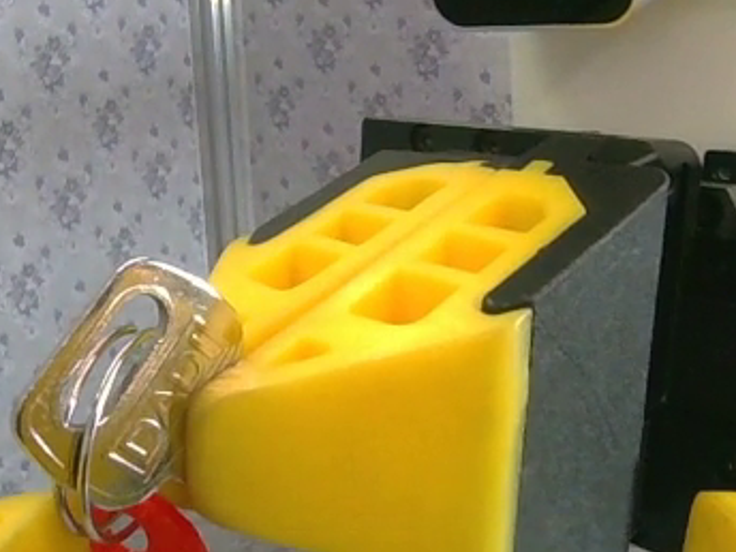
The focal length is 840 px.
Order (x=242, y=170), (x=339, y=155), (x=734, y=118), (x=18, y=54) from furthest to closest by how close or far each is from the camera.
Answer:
1. (x=242, y=170)
2. (x=339, y=155)
3. (x=18, y=54)
4. (x=734, y=118)

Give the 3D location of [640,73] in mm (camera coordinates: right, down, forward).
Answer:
(49, -37, 149)

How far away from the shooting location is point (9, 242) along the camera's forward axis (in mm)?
737

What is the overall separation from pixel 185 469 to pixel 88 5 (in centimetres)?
75.3

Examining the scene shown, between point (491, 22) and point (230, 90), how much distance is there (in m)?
0.788

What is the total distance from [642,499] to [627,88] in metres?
0.072

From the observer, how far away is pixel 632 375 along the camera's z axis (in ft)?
0.379

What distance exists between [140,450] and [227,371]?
1.3 cm

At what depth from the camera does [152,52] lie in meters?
0.833

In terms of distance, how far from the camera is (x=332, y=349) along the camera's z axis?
0.094 metres

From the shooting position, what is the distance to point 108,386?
0.083 meters

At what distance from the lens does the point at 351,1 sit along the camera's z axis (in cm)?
80.4

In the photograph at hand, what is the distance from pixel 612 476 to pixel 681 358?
0.097ft

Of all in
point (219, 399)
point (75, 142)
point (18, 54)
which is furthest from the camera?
point (75, 142)

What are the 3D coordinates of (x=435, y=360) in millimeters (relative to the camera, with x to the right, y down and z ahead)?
(7, 9, 91)

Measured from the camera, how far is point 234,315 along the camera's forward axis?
0.095 m

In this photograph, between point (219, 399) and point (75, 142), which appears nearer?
point (219, 399)

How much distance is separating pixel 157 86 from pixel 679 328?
0.787 m

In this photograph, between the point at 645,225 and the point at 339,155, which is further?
the point at 339,155

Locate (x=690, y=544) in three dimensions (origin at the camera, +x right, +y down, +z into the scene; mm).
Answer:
(36, 30, 94)

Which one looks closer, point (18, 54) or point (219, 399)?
point (219, 399)

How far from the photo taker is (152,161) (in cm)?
86.4

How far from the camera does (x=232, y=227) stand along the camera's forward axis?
3.127ft
